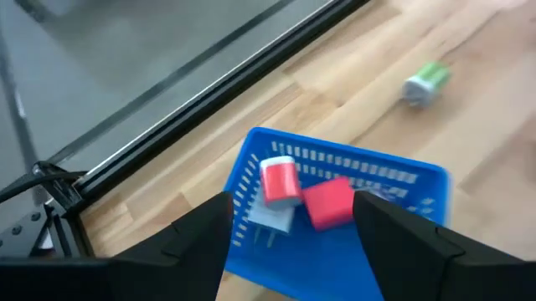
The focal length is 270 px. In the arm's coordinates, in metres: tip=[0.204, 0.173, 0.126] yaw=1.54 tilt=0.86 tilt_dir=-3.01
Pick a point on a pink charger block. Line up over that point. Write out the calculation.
Pink charger block: at (328, 196)
Going straight down, the gripper lands at: (312, 251)
Error right in the image ≈ 0.017 m
Error up in the image ≈ 0.039 m
Image right, in the arm's axes = (cos(yaw), sin(yaw)) = (cos(1.54), sin(1.54)) = (0.031, 1.000)
Image up, in the arm's axes = (-sin(yaw), cos(yaw)) = (-1.000, 0.031)
Move = error right × image right + error up × image up = 0.017 × (0.031, 1.000) + 0.039 × (-1.000, 0.031) = (-0.038, 0.018) m
New position = tip + move = (0.204, 0.173) + (-0.038, 0.018) = (0.166, 0.191) m
Length of the move = √((-0.038)² + 0.018²) = 0.042 m
Already lined up (within 0.02 m)? 0.042 ≥ 0.02, so no
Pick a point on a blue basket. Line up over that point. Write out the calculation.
Blue basket: at (313, 267)
Going straight down, the gripper lands at: (312, 251)
Error right in the image ≈ -0.001 m
Error up in the image ≈ -0.012 m
Image right, in the arm's axes = (cos(yaw), sin(yaw)) = (cos(1.54), sin(1.54)) = (0.031, 1.000)
Image up, in the arm's axes = (-sin(yaw), cos(yaw)) = (-1.000, 0.031)
Move = error right × image right + error up × image up = -0.001 × (0.031, 1.000) + (-0.012) × (-1.000, 0.031) = (0.012, -0.001) m
New position = tip + move = (0.204, 0.173) + (0.012, -0.001) = (0.216, 0.172) m
Length of the move = √(0.012² + (-0.001)²) = 0.012 m
Already lined up (within 0.02 m)? 0.012 < 0.02, so yes
